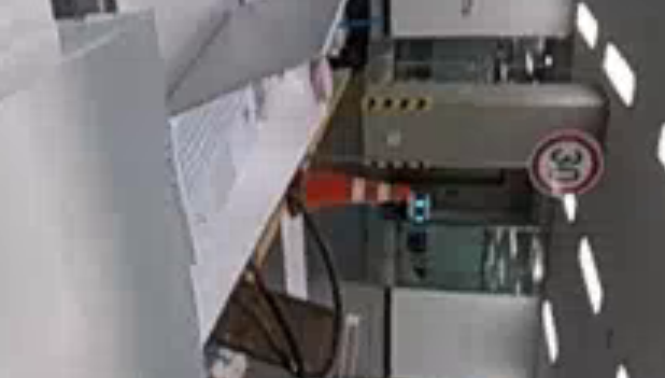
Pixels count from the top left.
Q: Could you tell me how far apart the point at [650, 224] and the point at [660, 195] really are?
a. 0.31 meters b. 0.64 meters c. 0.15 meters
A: a.
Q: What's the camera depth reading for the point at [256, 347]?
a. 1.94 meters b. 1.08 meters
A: a.
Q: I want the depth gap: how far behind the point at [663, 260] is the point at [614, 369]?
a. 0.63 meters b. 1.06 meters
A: b.
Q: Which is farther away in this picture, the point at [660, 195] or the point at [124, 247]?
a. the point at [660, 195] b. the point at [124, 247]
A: a.
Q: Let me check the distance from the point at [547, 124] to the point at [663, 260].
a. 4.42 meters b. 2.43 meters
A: b.
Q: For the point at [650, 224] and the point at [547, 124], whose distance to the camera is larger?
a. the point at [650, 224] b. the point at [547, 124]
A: b.
